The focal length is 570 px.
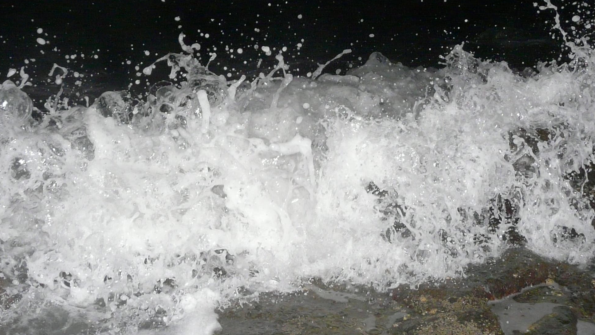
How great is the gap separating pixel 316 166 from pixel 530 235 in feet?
4.67

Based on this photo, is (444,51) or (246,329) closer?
(246,329)

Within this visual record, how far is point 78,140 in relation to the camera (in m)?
4.03

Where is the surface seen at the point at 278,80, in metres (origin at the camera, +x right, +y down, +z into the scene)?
(-0.16, -0.74, 4.89)

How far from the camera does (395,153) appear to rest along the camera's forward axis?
3.87 m

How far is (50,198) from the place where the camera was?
3.80 metres

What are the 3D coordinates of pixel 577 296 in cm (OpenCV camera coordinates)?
(140, 64, 284)

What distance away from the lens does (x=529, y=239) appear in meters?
3.42

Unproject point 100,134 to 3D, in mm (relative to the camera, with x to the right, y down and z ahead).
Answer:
(-1333, -226, 3925)

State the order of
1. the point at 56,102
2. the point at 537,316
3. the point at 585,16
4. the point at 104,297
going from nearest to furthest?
the point at 537,316, the point at 104,297, the point at 56,102, the point at 585,16

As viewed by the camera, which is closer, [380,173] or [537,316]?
[537,316]

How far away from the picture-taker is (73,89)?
6.58 m

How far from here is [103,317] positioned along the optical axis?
3.03 meters

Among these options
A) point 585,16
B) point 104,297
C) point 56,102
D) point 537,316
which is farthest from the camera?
point 585,16

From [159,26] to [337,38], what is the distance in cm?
223

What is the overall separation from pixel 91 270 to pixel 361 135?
1912mm

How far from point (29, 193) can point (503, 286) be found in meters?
3.00

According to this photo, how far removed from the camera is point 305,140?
3.93m

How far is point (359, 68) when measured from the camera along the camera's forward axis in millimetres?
5300

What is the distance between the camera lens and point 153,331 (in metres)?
2.85

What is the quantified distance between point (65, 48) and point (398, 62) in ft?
13.1

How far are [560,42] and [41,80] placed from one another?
6.03 meters
